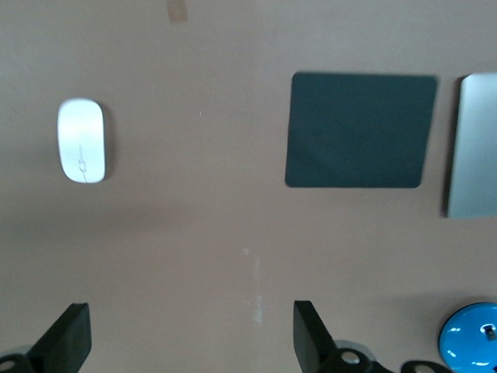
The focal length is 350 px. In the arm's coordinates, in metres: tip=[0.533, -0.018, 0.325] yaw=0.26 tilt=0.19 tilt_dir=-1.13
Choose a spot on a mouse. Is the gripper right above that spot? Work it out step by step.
Mouse: at (81, 116)
Spot straight below the gripper: (199, 156)
Offset right in the picture ≈ -0.153 m
Offset up in the picture ≈ 0.060 m
Picture right, in the arm's axes = (cos(yaw), sin(yaw)) = (cos(0.26), sin(0.26)) = (0.966, 0.257)
Picture up, in the arm's axes = (-sin(yaw), cos(yaw)) = (-0.257, 0.966)
Move = offset right × picture right + offset up × picture up = -0.153 × (0.966, 0.257) + 0.060 × (-0.257, 0.966) = (-0.163, 0.019) m
New position = tip + move = (0.533, -0.018) + (-0.163, 0.019) = (0.370, 0.001) m
Length of the move = √((-0.163)² + 0.019²) = 0.164 m
Lined up (within 0.02 m)? 0.164 ≥ 0.02, so no
